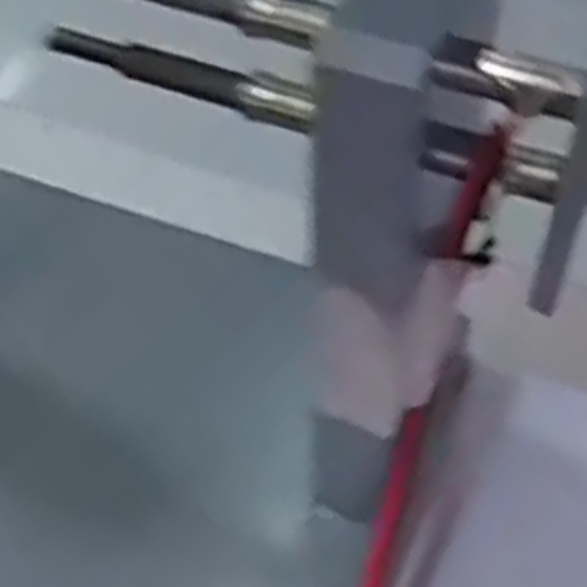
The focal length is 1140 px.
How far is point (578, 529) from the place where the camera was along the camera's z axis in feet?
0.513

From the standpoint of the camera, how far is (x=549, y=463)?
163 millimetres

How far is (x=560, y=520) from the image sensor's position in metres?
0.157

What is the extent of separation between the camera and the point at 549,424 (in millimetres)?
167

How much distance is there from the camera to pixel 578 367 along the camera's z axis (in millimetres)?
171

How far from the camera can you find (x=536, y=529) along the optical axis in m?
0.157

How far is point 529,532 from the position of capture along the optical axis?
0.157 m

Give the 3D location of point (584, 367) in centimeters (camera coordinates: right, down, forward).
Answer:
(4.4, 1.1, 17.1)

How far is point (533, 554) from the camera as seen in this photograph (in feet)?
0.506

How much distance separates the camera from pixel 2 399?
157mm
